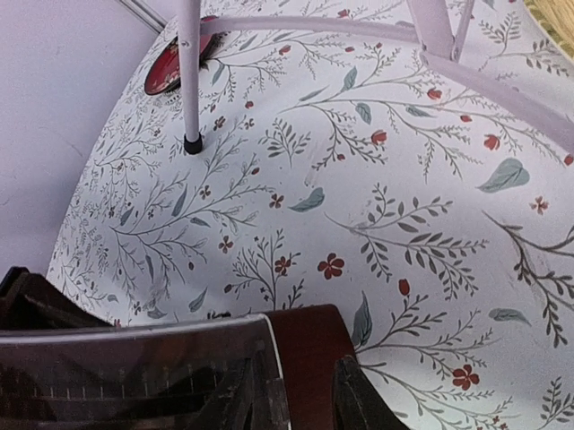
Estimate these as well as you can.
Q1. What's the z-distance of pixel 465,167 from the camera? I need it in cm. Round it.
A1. Close to 16 cm.

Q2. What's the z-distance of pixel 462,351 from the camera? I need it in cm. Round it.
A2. Close to 13 cm.

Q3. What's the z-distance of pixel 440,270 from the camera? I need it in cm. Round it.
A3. Close to 15 cm.

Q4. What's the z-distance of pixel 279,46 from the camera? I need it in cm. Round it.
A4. Close to 30 cm.

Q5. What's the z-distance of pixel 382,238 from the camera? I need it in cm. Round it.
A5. Close to 18 cm.

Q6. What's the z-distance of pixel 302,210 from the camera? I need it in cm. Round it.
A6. Close to 21 cm.

